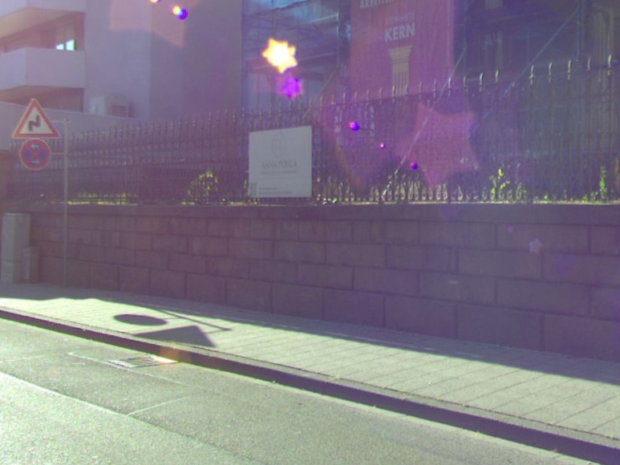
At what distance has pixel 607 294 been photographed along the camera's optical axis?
7.26 meters

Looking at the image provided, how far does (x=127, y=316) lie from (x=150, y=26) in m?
18.2

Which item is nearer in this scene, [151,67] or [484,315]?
[484,315]

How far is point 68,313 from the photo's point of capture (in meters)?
12.7

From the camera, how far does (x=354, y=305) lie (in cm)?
1026

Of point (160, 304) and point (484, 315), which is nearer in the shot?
point (484, 315)

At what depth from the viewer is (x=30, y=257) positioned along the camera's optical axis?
18293mm

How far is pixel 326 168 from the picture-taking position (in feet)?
35.8

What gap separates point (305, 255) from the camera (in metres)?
11.1

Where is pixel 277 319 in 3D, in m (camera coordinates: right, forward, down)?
(-0.37, 10.67, 1.08)

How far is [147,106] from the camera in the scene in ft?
91.8

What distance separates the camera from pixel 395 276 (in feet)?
31.7

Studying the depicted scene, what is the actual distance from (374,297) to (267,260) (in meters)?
2.37

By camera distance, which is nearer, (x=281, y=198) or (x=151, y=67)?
(x=281, y=198)

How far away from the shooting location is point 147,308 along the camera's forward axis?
40.8ft

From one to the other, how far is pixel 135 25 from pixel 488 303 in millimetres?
22987

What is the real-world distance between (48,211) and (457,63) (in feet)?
32.8

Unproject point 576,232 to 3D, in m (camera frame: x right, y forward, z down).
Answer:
(2.60, 7.54, 0.01)

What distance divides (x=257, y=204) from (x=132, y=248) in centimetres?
407

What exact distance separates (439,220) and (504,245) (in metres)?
1.01

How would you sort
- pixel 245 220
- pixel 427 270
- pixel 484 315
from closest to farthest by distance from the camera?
pixel 484 315
pixel 427 270
pixel 245 220

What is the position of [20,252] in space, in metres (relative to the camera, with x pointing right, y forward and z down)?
(-5.96, 18.59, 0.39)

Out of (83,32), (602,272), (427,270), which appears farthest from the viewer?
(83,32)
